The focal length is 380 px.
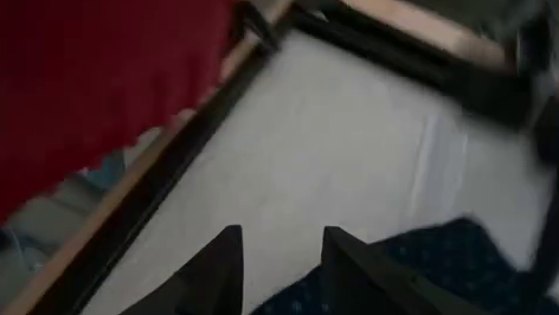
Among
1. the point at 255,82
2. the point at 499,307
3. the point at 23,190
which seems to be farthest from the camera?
the point at 255,82

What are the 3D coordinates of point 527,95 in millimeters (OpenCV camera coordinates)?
(288, -72, 467)

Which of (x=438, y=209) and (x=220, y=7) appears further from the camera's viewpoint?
(x=438, y=209)

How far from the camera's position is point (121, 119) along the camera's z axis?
9.33 inches

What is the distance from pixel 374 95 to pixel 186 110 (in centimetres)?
21.7

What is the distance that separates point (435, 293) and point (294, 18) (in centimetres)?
45.0

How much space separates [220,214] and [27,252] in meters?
0.137

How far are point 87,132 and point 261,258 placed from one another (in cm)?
15.0

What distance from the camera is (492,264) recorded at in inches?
11.89

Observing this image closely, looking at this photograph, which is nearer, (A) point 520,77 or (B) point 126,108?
(B) point 126,108

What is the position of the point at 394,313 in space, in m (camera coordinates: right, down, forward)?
(0.020, 0.027, 0.066)

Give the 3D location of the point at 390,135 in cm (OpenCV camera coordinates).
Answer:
(11.2, -2.2, 40.2)

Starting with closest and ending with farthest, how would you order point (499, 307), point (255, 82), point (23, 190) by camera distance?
point (23, 190) < point (499, 307) < point (255, 82)

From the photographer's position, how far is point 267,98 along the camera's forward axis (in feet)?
1.296

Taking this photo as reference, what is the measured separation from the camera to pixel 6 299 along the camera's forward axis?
0.735ft

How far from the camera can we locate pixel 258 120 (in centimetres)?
37.3

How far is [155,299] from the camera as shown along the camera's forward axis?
63 mm

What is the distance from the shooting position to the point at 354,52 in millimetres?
479

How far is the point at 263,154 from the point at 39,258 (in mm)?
193

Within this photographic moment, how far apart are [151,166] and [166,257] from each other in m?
0.075

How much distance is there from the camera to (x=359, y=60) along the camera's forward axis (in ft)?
1.550

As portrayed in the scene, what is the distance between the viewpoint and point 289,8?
478 mm
